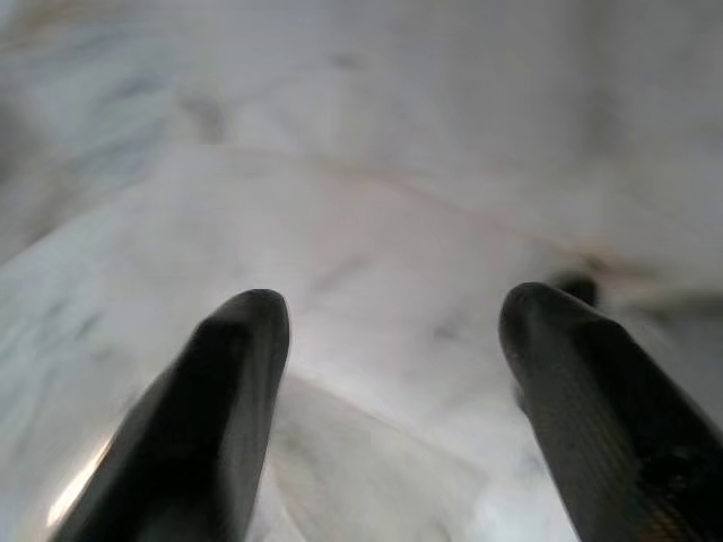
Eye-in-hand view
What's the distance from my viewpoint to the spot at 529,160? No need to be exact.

Roughly 32 in.

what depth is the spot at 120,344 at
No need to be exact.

Roughly 36 in.

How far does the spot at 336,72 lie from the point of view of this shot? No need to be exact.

Roughly 33 in.

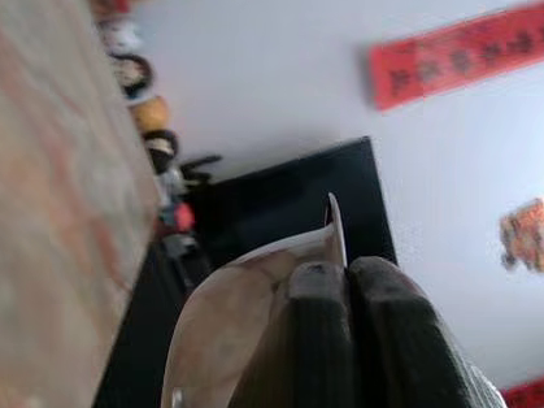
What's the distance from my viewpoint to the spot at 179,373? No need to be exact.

Roughly 5 in.

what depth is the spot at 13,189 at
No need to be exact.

Roughly 15 in.

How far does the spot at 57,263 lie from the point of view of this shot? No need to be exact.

Roughly 16 in.

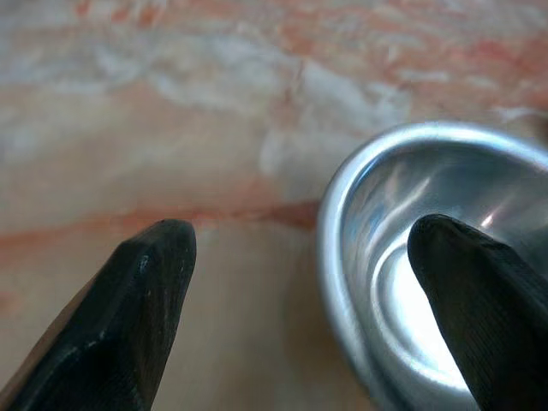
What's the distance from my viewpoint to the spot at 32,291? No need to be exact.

Roughly 5 in.

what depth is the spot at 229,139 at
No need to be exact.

Roughly 7 in.

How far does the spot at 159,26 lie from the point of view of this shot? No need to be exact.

Roughly 9 in.

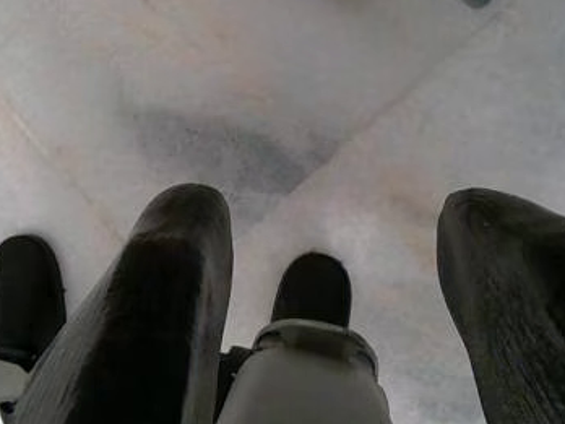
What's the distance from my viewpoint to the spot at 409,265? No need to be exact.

Roughly 26 in.

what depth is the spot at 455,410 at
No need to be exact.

Roughly 26 in.

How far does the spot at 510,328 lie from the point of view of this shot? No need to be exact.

Roughly 3 in.

